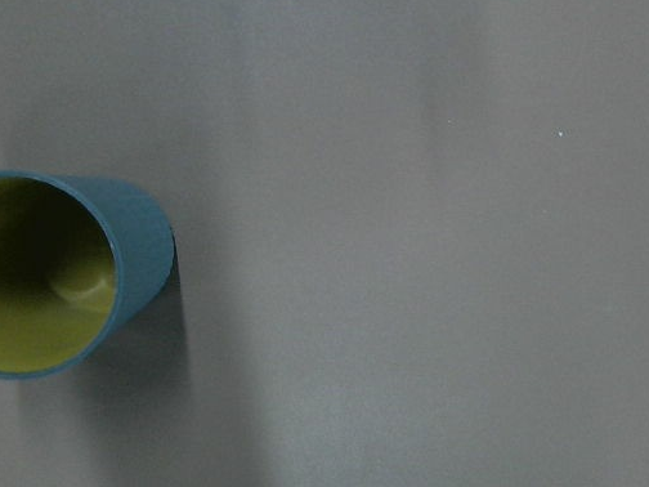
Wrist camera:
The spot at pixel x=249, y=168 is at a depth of 319 millimeters.
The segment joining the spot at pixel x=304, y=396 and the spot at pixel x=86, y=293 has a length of 129 millimeters.
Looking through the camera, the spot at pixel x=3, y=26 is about 312 millimeters away.
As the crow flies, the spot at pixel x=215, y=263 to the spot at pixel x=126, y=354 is 70 millimeters.
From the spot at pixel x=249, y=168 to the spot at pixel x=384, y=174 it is 72 millimeters.
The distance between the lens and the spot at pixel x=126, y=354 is 330 millimeters.
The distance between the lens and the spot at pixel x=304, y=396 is 333 millimeters.
